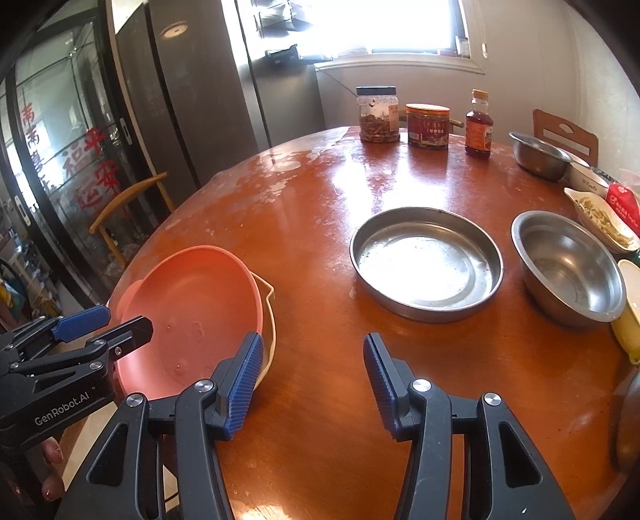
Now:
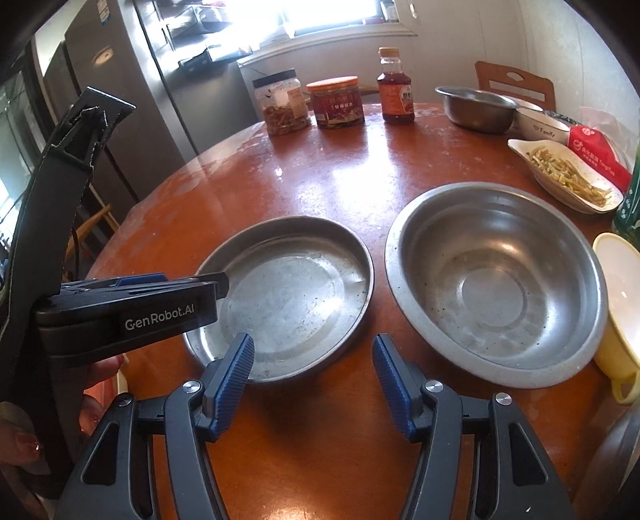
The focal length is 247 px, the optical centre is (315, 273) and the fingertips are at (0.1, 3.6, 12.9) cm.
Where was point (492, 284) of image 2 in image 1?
[556, 281]
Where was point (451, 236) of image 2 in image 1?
[532, 246]
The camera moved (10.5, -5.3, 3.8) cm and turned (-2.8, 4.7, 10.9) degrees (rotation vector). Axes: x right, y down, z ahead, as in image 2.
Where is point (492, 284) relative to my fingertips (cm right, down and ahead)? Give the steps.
In image 1: (556, 281)
Lens distortion: too large to triangulate
Depth by eye ≈ 13.8 cm
Right of the camera ≈ 12.1 cm
Down from the camera ≈ 0.7 cm
Offset = (right, down, depth) - fingertips = (12.1, 0.7, 13.8) - (0.1, 3.6, 12.9) = (12.0, -2.9, 0.9) cm
Between the fingers? no
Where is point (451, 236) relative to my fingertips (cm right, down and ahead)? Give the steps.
In image 1: (532, 246)
Lens distortion: too large to triangulate
Depth by eye ≈ 15.4 cm
Right of the camera ≈ 9.5 cm
Down from the camera ≈ -2.7 cm
Offset = (right, down, depth) - fingertips = (9.5, -2.7, 15.4) - (0.1, 3.6, 12.9) = (9.4, -6.3, 2.5) cm
Between the fingers? no
